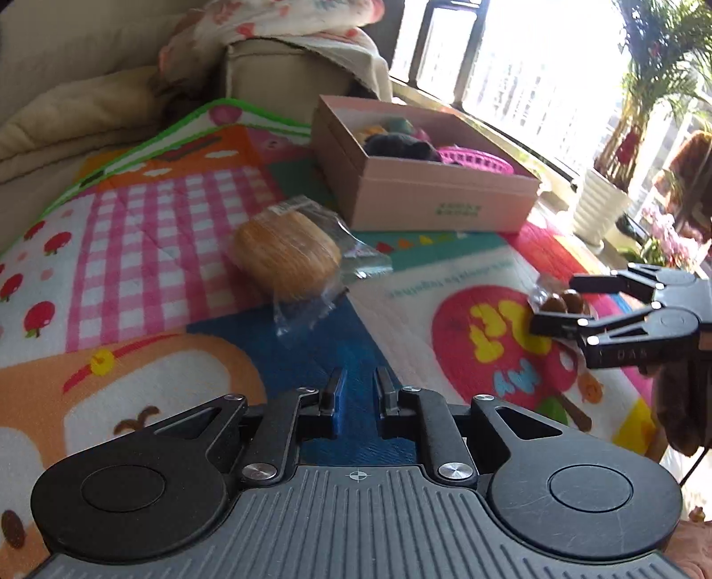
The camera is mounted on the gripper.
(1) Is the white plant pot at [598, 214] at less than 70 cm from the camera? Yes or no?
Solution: no
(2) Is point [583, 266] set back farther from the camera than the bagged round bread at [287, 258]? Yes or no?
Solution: yes
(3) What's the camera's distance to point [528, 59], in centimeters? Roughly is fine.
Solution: Roughly 176 cm from the viewpoint.
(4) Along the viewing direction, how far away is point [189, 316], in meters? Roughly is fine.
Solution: The camera is 0.19 m from point [189, 316].
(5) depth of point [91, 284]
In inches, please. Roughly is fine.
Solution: Close to 7 in.
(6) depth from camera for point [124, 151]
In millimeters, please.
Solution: About 340 mm.
